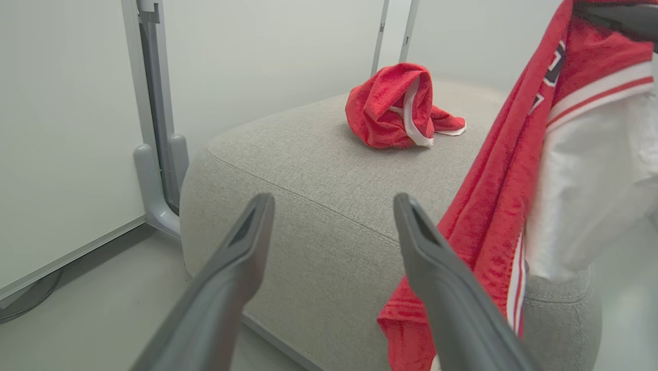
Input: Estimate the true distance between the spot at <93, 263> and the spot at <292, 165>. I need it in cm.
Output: 56.9 cm
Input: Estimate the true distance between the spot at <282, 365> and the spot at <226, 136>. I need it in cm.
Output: 38.8 cm
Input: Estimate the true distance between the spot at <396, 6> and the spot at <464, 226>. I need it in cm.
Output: 137.2 cm
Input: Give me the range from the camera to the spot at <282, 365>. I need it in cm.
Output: 53.8 cm
